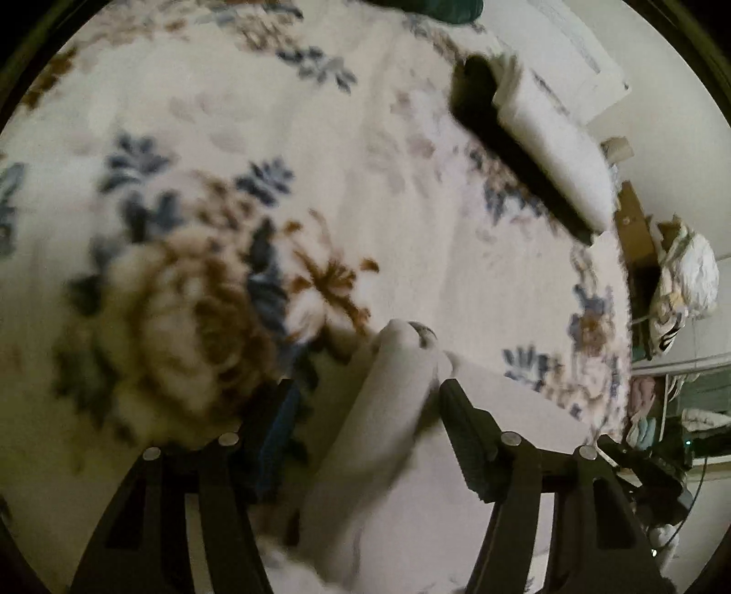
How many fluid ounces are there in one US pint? There are 16 US fluid ounces in one US pint.
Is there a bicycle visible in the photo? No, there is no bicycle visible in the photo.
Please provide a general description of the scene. A wrist-mounted or hand-held camera looks over a pale surface covered in floral-patterned fabric, with dark gripper fingers visible at the bottom. A crumpled, light-coloured cloth lies between the fingers, and a white and dark folded item rests farther away. Assorted belongings are visible along the right side, beside a pale wall.
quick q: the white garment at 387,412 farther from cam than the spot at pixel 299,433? no
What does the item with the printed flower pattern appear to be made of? Soft fabric
